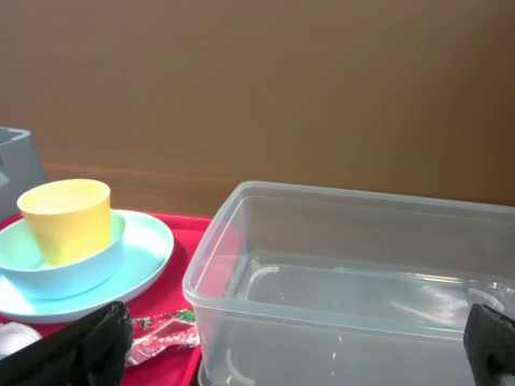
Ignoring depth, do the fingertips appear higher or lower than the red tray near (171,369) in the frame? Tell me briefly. In the frame, the fingertips appear higher than the red tray near (171,369).
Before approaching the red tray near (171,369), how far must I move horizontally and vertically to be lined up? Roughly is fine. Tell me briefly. 0.10 metres to the left and 0.17 metres down, roughly.
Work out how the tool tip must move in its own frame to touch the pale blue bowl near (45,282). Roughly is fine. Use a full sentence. You'd move 0.22 metres to the left, 0.13 metres down and 0.17 metres forward.
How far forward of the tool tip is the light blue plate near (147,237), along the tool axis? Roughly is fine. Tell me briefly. 0.29 metres or so.
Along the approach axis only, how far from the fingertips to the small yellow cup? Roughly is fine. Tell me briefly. That'd be 0.20 metres.
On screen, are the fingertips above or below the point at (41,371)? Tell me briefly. In the frame, the fingertips are above the point at (41,371).
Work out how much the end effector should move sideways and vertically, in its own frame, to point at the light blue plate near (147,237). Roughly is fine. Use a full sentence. It's 0.19 metres to the left and 0.15 metres down in the gripper's frame.
